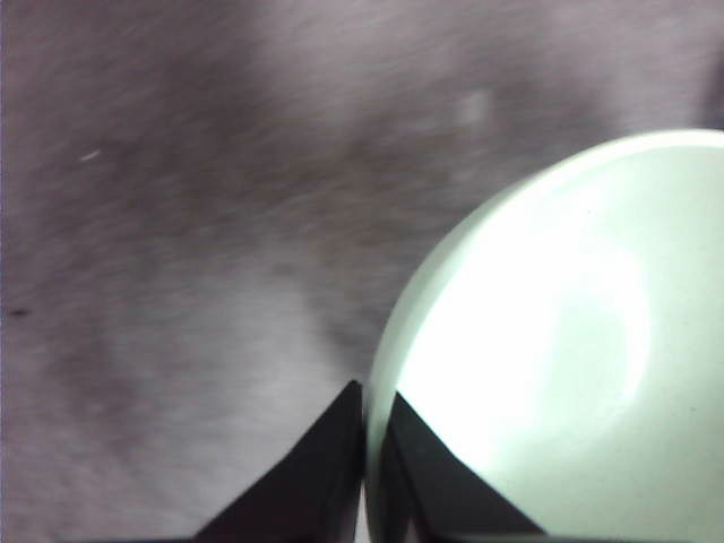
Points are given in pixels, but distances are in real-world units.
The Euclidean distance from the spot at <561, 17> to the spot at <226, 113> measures 12.4 cm.
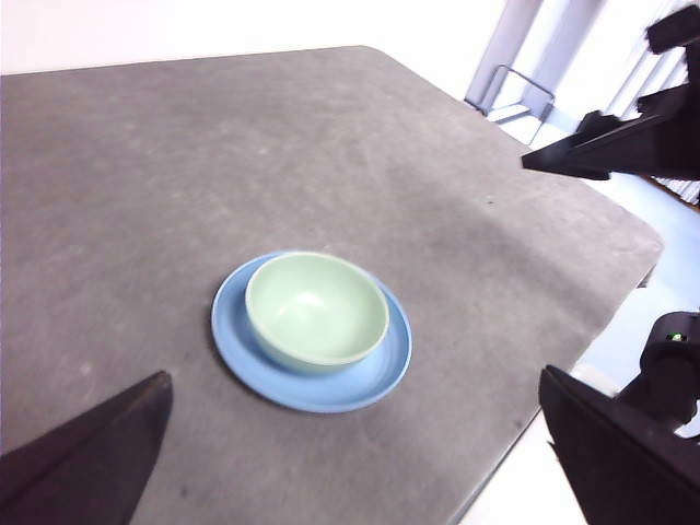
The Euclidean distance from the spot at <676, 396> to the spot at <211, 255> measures 48.9 cm.
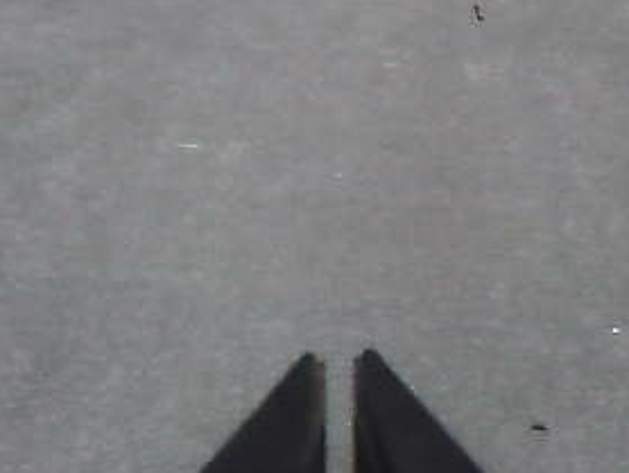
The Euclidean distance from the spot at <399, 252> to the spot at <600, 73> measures 15.3 cm.
